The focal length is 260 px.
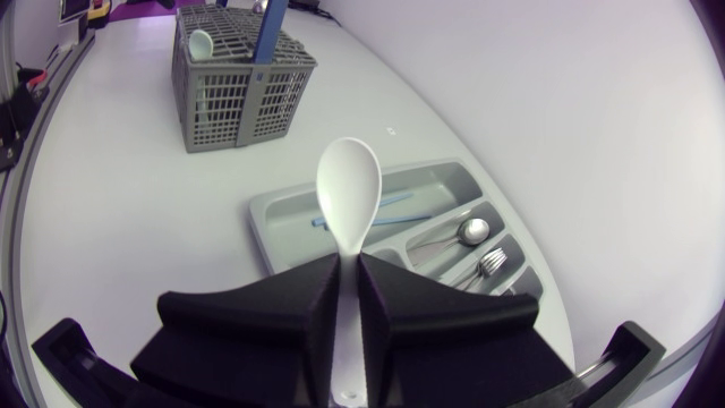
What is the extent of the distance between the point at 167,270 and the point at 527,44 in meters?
0.77

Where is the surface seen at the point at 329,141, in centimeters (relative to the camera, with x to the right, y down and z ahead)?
(-3.5, -7.6, 38.8)

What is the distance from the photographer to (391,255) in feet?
0.82

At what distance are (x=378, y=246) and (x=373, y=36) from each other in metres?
0.84

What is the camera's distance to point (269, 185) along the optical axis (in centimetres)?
28.8

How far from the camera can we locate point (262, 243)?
208 millimetres

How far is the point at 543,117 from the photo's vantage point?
465mm

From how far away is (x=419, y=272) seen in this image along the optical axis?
30.3 centimetres

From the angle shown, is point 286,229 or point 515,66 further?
point 515,66

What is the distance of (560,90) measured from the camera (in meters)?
0.41

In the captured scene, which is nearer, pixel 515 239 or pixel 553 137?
pixel 515 239

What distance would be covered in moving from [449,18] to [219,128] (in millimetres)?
687

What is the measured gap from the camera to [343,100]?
19.44 inches

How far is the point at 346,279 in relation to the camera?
100mm

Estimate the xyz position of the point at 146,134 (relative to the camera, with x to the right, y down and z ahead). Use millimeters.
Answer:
(-260, -72, 244)

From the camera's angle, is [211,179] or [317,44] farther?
[317,44]

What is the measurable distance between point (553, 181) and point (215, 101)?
0.67 metres

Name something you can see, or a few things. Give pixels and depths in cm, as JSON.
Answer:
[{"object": "white spoon", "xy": [348, 186], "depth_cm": 11.1}]
